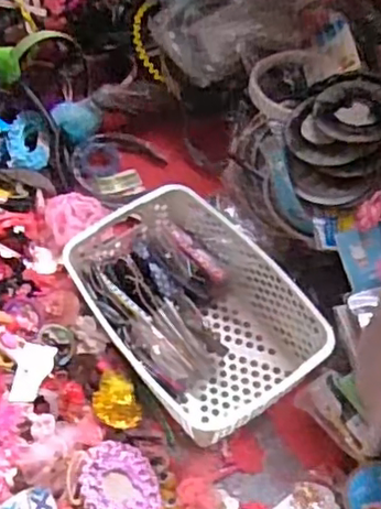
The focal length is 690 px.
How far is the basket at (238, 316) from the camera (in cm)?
83.1
